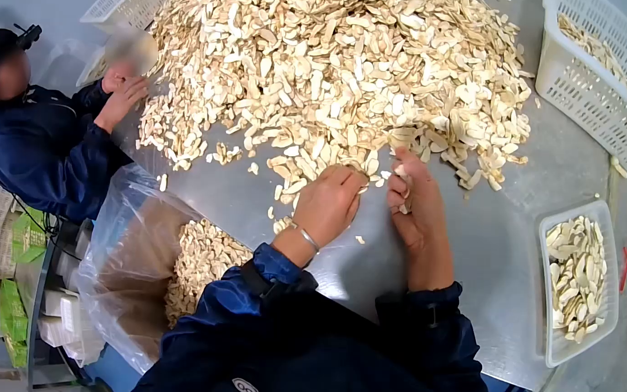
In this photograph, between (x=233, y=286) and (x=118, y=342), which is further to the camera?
(x=118, y=342)

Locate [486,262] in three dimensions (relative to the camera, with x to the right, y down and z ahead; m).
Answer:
(0.277, 0.108, 0.374)

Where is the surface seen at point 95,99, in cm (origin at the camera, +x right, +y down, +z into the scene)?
(-73.3, -31.8, 68.1)

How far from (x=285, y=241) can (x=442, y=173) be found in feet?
0.934

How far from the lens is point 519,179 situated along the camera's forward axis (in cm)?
39.0

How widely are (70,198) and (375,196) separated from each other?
73.7 centimetres

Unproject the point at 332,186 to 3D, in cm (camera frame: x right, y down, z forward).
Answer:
(2.5, -1.2, 37.5)

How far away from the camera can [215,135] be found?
0.550m

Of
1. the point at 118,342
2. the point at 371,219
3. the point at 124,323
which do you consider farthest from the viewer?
the point at 124,323

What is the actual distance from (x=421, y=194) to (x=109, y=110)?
74.8 centimetres

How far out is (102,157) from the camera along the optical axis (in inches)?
22.76

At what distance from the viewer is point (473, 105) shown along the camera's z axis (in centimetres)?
39.4

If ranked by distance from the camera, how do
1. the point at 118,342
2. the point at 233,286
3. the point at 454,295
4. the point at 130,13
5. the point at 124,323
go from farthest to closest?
1. the point at 130,13
2. the point at 124,323
3. the point at 118,342
4. the point at 233,286
5. the point at 454,295

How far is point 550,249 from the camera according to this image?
0.335m

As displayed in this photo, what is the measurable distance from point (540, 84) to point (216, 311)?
2.384ft

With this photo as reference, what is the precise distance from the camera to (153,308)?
82.8 cm

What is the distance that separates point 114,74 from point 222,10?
0.546m

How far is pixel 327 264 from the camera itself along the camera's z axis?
43.4 centimetres

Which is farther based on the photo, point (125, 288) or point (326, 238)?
point (125, 288)

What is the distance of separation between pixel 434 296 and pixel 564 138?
427 millimetres

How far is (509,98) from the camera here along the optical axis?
391 millimetres

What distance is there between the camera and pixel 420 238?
1.119 feet
